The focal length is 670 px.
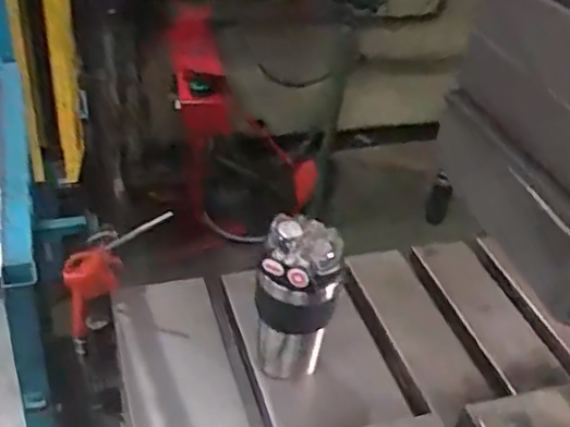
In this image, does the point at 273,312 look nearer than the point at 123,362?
Yes

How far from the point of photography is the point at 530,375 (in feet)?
2.536

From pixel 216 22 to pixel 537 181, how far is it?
5.274 feet

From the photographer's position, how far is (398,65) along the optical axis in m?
1.966

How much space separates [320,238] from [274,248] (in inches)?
1.90

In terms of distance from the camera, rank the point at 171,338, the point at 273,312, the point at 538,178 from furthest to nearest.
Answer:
1. the point at 171,338
2. the point at 273,312
3. the point at 538,178

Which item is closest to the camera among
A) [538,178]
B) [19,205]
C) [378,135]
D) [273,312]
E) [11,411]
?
[538,178]

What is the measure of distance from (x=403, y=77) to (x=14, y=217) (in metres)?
1.256

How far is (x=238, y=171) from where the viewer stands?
2.134 metres

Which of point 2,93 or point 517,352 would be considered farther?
point 2,93

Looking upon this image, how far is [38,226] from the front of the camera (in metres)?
1.288

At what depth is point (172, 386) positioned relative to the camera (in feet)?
2.458

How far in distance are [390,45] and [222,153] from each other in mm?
600

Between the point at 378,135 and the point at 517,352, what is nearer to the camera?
the point at 517,352

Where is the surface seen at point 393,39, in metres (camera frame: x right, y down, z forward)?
(0.301, -0.481, 1.851)

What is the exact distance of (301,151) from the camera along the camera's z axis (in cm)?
203.0

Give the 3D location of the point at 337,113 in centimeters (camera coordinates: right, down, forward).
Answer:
(16.7, -31.8, 213.4)

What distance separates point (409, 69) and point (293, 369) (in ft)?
4.823

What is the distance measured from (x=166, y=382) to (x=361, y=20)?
4.020 ft

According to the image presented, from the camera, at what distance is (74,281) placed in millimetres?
744

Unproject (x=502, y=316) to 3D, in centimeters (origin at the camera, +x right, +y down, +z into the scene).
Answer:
(26.8, 12.7, 82.5)

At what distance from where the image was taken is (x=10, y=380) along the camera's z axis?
1.062 metres

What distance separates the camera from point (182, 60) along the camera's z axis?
5.404 ft
